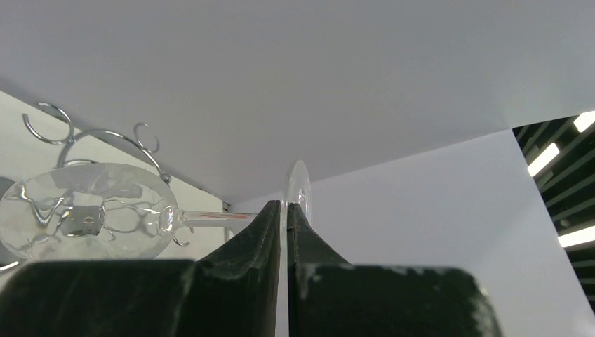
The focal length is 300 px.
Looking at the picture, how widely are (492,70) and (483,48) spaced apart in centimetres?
8.4

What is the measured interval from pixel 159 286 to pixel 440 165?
1002 millimetres

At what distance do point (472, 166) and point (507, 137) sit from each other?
0.429 ft

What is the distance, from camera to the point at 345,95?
2.106ft

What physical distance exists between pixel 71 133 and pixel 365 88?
587mm

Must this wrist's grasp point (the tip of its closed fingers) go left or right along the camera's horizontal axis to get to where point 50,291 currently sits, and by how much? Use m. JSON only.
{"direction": "left", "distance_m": 0.020}

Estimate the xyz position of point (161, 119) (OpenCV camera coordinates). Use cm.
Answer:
(-28.0, -11.1, 62.8)

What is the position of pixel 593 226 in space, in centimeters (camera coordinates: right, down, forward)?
(238.0, 43.1, 239.8)

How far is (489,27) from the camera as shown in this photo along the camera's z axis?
20.39 inches

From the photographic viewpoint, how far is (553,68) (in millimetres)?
645

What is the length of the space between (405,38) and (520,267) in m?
0.672

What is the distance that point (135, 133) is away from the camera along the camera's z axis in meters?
0.636

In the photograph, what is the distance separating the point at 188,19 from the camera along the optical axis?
0.433 meters

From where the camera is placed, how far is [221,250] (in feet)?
0.279

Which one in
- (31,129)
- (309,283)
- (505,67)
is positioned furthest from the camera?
(505,67)

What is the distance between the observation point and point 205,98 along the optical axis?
590 mm

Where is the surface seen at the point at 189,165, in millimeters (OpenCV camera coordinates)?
(-288, -19, 817)

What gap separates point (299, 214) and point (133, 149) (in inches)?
27.83

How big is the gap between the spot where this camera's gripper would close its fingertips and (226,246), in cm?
6.3

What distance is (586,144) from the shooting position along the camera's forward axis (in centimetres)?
229.1

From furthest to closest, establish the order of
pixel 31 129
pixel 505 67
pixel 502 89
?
pixel 502 89
pixel 505 67
pixel 31 129

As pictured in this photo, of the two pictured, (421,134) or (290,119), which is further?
(421,134)

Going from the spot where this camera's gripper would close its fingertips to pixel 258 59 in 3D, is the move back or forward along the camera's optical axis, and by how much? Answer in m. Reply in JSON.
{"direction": "forward", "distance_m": 0.370}

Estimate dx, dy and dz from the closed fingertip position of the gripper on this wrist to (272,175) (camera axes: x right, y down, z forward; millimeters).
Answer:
(-67, -6, 801)

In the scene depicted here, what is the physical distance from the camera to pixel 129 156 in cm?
71.0

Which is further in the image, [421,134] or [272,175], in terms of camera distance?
[272,175]

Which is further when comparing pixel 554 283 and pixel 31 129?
pixel 554 283
